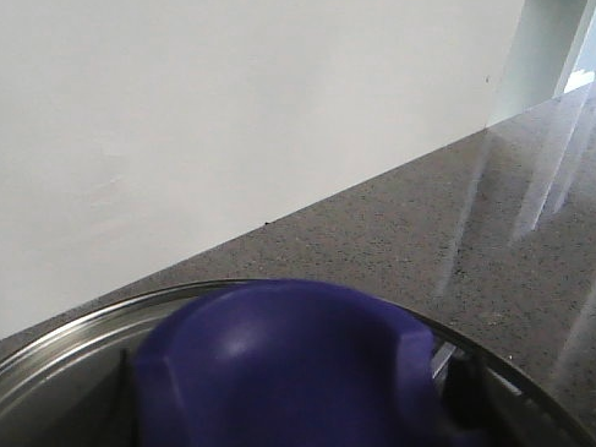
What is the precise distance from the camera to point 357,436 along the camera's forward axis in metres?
0.10

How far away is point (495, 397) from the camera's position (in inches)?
4.05

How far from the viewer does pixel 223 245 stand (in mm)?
457

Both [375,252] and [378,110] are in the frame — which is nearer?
[375,252]

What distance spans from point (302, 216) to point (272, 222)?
0.095ft

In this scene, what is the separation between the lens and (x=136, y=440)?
0.10 metres

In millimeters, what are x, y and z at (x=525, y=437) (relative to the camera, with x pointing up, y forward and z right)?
(-33, 92, 35)

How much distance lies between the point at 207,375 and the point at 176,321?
12 mm

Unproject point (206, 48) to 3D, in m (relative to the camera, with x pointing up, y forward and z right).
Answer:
(0.107, 0.372, -0.056)

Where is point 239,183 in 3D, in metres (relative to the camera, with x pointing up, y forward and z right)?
(0.030, 0.444, -0.043)

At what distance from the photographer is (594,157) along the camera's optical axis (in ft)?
2.24

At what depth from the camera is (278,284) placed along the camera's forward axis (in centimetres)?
12.4

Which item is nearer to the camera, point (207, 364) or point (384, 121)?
point (207, 364)

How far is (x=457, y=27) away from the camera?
567mm

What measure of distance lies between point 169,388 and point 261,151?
1.169 ft

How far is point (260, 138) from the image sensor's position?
440mm

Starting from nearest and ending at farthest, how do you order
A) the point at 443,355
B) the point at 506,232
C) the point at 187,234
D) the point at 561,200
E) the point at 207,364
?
the point at 207,364
the point at 443,355
the point at 187,234
the point at 506,232
the point at 561,200

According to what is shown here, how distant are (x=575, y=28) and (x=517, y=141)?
971 mm

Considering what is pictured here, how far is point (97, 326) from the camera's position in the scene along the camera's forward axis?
0.588 ft

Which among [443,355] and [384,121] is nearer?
[443,355]

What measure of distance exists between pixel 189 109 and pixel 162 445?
0.31 m

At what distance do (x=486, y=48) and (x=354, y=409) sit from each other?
1.940ft

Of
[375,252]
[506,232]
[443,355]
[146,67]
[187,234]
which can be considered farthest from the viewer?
[506,232]
